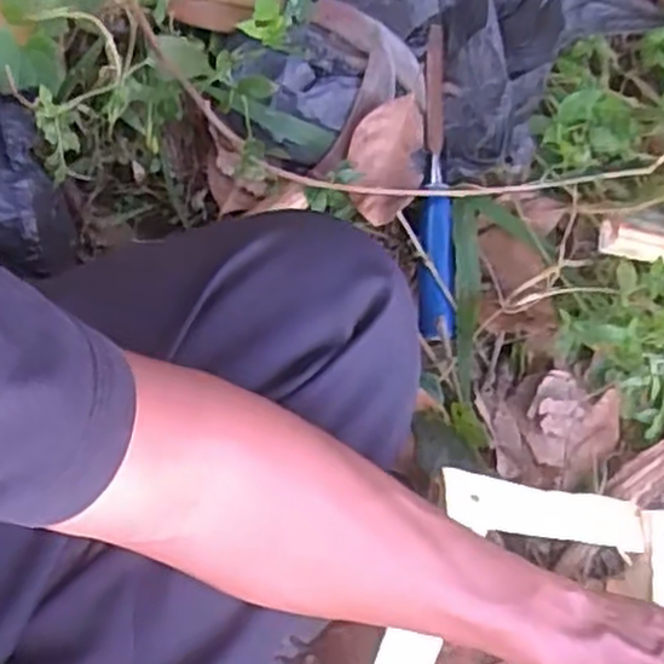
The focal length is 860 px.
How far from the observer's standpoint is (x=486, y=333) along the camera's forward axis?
0.580 metres

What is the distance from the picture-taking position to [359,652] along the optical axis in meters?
0.555

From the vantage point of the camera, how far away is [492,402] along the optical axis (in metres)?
0.576

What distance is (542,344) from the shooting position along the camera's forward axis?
0.599m

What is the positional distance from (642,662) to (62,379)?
0.352 m

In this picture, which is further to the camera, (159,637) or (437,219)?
(437,219)

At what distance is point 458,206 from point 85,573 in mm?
348

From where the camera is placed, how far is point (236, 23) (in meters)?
0.589

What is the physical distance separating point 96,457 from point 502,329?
1.168 ft

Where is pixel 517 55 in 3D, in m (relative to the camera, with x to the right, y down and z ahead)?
(0.131, -0.196, 0.616)

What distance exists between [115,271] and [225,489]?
13.7 cm

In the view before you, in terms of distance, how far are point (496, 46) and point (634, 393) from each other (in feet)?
0.830

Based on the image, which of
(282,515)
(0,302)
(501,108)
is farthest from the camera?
(501,108)

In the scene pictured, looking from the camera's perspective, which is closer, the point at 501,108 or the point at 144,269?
the point at 144,269

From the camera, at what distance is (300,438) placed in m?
0.348

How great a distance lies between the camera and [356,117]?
23.52 inches

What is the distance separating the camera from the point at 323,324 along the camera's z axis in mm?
380

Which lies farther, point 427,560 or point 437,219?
point 437,219

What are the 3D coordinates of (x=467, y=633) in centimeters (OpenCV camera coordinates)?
(6.5, 14.4, 40.9)

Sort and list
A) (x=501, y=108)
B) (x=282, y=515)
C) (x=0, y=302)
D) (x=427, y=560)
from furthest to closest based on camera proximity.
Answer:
(x=501, y=108), (x=427, y=560), (x=282, y=515), (x=0, y=302)

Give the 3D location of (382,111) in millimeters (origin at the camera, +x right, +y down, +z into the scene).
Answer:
(35, -150, 591)

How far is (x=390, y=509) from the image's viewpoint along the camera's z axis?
375mm

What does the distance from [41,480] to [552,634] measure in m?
0.277
